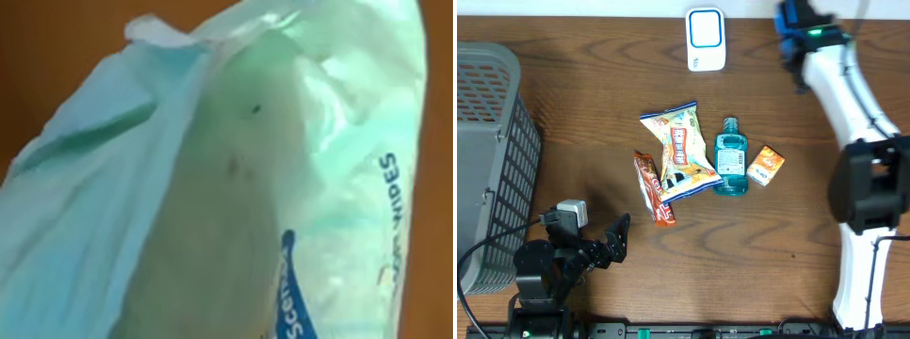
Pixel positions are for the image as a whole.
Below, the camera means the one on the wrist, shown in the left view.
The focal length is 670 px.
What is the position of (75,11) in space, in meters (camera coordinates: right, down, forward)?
(-0.052, -0.054, 0.226)

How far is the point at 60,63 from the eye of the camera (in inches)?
8.68

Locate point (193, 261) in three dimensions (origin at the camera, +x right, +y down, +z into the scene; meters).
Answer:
(-0.004, 0.010, 0.077)

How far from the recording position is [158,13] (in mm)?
248

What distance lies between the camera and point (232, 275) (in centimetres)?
8.0

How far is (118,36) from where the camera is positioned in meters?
0.23

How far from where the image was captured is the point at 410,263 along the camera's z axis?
328 mm

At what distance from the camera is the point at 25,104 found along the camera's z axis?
8.30 inches

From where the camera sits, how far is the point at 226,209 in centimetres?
8.3

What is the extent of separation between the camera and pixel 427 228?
339 mm

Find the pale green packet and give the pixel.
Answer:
(191,298)
